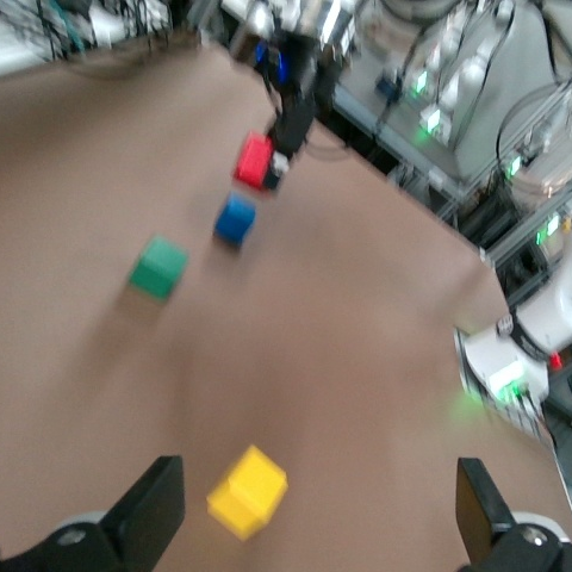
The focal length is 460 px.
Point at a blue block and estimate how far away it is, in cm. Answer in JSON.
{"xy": [235, 221], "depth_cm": 74.1}
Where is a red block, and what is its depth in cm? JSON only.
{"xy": [256, 151], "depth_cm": 58.2}
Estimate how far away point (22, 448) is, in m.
0.39
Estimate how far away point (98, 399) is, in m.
0.46
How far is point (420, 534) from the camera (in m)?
0.60
